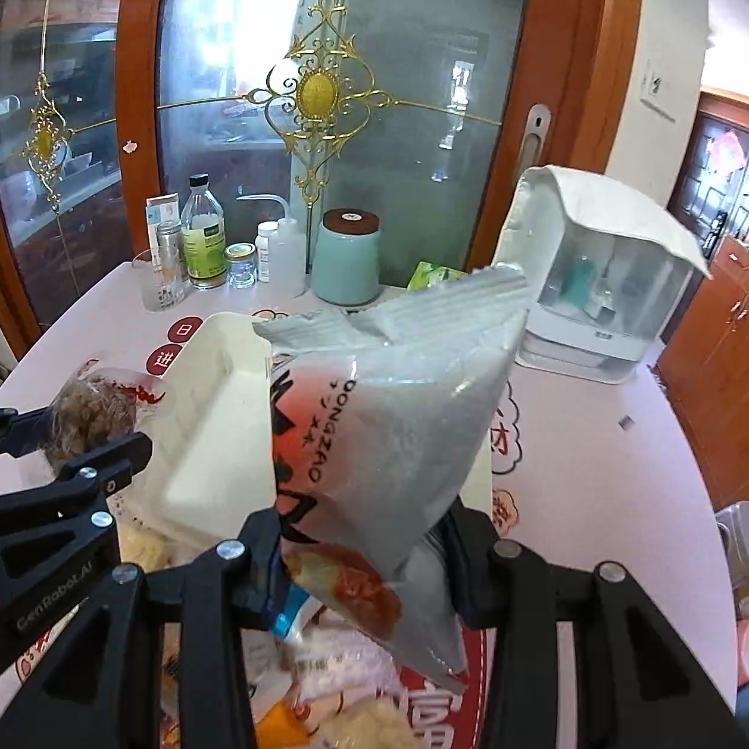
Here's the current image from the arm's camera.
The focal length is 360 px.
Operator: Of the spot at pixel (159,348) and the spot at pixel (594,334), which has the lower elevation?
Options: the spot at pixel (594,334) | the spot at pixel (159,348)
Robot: the spot at pixel (159,348)
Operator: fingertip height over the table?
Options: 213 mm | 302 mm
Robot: 213 mm
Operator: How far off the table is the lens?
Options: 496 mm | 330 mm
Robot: 330 mm
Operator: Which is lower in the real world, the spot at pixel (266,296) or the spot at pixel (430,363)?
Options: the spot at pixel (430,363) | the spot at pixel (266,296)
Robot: the spot at pixel (266,296)
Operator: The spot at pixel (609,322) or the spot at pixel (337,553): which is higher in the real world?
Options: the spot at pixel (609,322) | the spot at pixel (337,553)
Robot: the spot at pixel (337,553)
